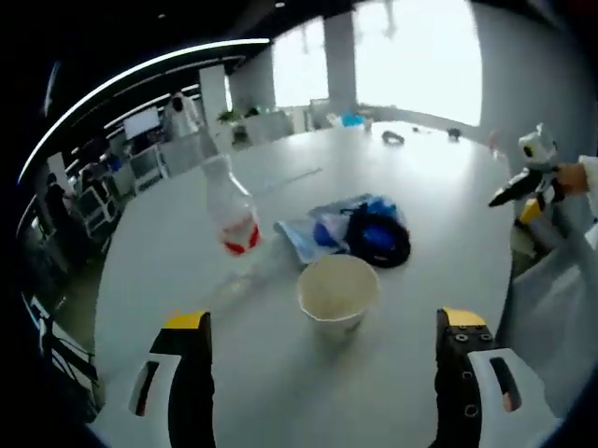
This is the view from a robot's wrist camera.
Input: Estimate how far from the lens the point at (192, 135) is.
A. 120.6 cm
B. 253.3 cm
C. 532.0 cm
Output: A.
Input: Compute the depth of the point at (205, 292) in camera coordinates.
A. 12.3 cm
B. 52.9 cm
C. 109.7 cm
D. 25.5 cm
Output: D.
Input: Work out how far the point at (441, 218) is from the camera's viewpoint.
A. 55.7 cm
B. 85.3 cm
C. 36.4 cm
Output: C.
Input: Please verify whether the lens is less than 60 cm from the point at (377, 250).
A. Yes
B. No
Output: A.
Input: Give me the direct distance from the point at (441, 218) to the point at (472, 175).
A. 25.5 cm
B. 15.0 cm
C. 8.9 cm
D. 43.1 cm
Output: D.
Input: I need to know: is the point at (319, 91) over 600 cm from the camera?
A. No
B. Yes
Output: A.
